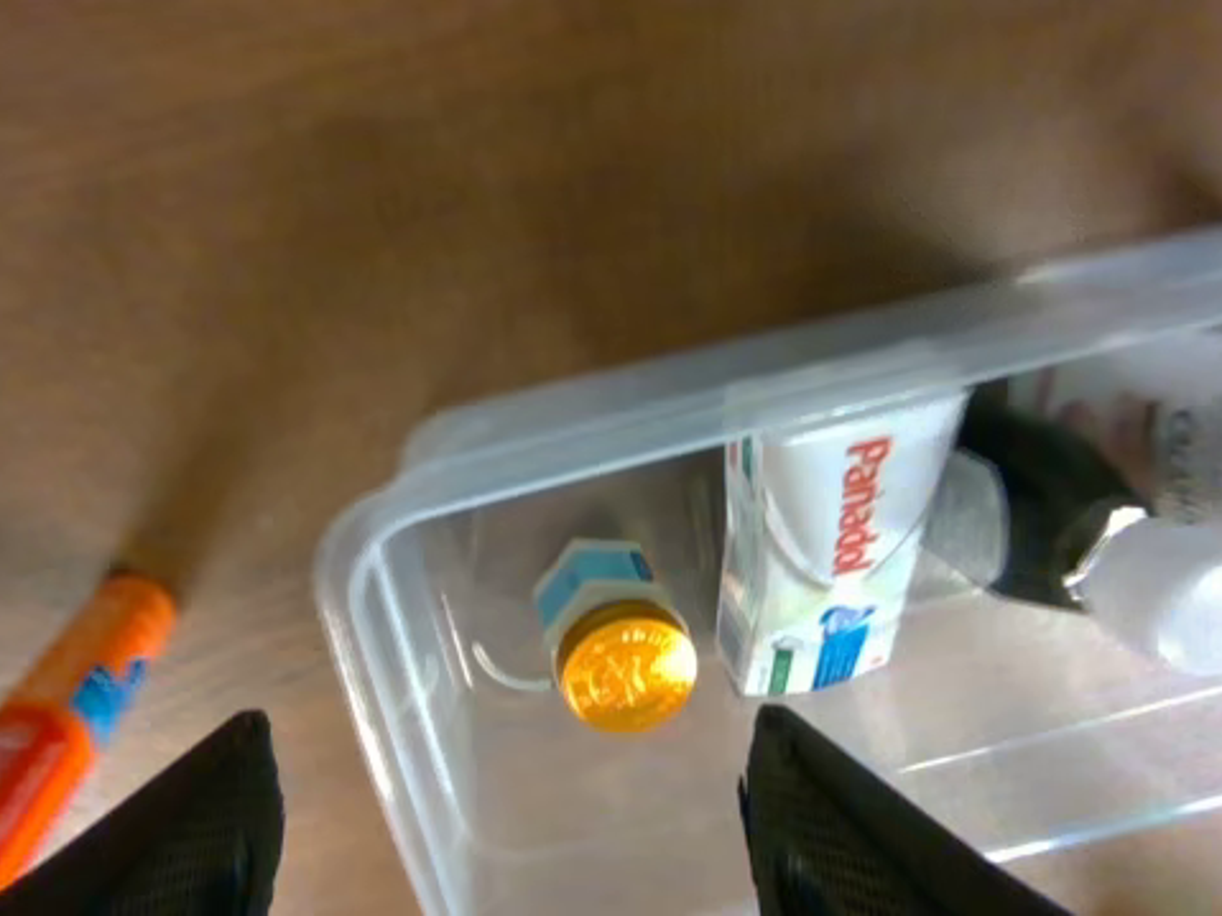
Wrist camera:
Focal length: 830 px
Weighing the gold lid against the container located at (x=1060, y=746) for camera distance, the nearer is the gold lid.
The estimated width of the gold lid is 0.039 m.
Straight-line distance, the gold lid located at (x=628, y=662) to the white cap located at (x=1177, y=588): 0.126 m.
